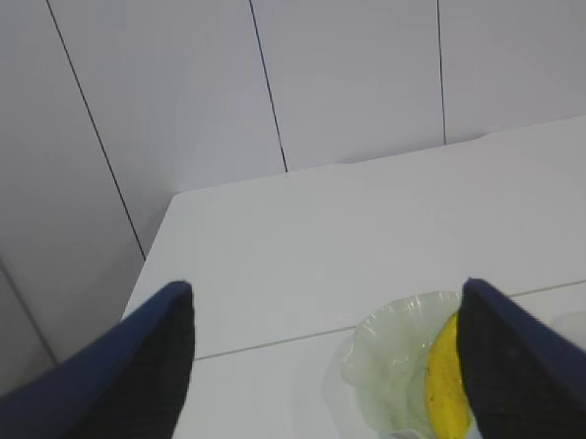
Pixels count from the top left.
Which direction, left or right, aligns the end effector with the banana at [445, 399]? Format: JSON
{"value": "right"}

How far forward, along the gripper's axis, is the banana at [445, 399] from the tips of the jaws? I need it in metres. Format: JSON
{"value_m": 0.260}

